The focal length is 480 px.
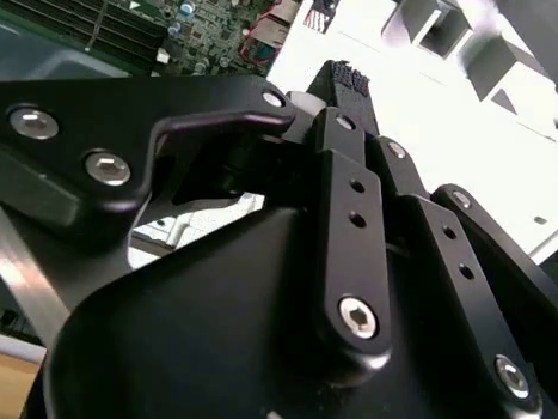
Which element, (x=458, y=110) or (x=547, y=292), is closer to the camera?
(x=547, y=292)

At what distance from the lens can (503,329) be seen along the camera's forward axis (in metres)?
0.085

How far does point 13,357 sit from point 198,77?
1.204 m

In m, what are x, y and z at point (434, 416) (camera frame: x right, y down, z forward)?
(0.024, 0.032, 0.073)

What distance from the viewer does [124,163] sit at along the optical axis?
0.078 m

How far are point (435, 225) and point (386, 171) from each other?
25 millimetres

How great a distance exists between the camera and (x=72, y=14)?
33.7 cm

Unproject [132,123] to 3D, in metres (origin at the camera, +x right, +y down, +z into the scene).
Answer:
(-0.027, -0.016, 0.087)

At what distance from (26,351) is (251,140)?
3.964ft

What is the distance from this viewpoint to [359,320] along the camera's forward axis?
0.235 feet

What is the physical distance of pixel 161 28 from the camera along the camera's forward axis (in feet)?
1.103

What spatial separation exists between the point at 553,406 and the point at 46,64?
0.357m

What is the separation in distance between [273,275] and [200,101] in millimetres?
44

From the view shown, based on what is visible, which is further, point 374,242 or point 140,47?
point 140,47

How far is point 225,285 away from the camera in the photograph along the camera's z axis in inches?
2.92

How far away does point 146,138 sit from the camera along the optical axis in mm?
86

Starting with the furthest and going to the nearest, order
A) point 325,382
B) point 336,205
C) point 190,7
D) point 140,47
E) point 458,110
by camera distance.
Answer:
point 458,110 → point 140,47 → point 190,7 → point 336,205 → point 325,382

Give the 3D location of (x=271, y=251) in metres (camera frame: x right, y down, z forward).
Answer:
(-0.001, 0.007, 0.085)

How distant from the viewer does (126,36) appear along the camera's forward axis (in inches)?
13.53

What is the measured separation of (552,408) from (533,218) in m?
0.422

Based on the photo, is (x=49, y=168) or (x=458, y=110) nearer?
(x=49, y=168)

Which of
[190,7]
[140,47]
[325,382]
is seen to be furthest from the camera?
[140,47]

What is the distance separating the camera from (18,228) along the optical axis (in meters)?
0.074
